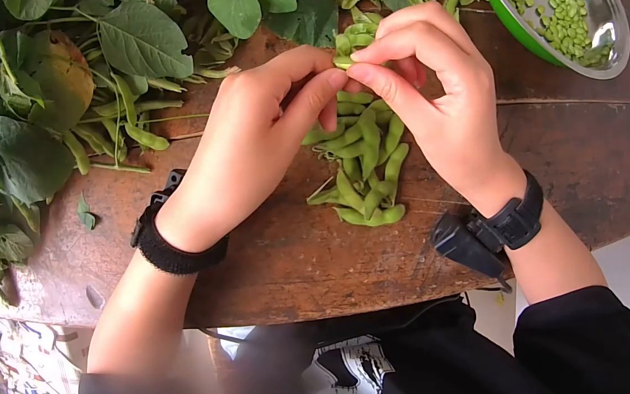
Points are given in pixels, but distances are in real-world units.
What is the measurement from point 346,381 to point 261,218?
0.169 m

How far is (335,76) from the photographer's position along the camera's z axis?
19.8cm

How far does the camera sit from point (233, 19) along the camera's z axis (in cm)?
24.5

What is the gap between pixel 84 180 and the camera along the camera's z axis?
289 millimetres

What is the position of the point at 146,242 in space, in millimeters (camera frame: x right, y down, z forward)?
(-105, 29, 194)

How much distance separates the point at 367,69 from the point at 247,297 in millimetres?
211

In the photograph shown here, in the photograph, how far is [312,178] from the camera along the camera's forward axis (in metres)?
0.293

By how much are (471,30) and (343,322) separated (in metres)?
0.364

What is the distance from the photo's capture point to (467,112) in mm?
177

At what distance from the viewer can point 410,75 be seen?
208mm

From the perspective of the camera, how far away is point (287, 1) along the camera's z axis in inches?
9.39

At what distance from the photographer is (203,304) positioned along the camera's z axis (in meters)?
0.291

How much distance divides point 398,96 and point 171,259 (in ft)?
0.550

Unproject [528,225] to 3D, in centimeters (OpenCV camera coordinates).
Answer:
(15.6, 2.2, 21.5)

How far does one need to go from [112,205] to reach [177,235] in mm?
150

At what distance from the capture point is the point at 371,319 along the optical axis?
394 millimetres

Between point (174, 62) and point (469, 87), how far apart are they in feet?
0.739

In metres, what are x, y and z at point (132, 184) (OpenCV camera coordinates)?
(-0.172, -0.011, 0.291)
